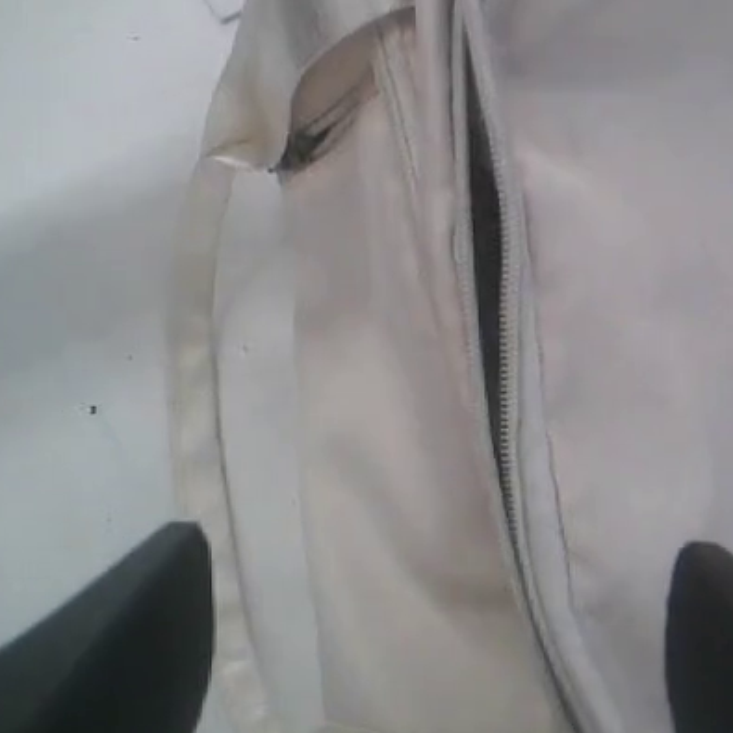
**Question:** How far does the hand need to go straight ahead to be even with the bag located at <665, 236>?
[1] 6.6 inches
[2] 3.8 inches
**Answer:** 1

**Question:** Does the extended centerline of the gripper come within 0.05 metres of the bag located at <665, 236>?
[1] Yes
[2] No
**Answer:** 2

